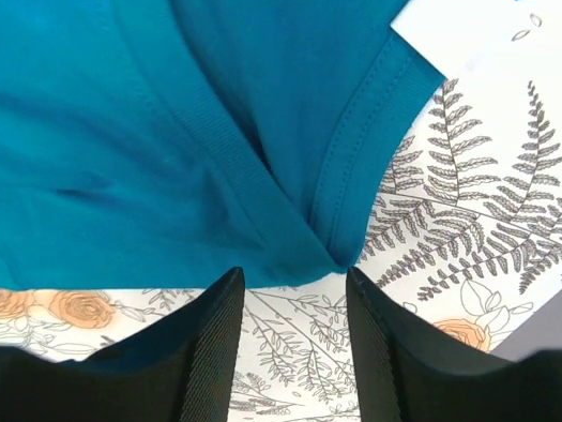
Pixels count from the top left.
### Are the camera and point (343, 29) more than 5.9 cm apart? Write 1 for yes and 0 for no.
1

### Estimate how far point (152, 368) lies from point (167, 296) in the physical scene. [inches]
~5.5 in.

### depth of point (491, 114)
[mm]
~142 mm.

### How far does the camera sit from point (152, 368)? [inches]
~2.2 in.

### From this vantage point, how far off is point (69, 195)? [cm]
~15.7 cm.

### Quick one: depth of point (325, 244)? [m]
~0.153 m.

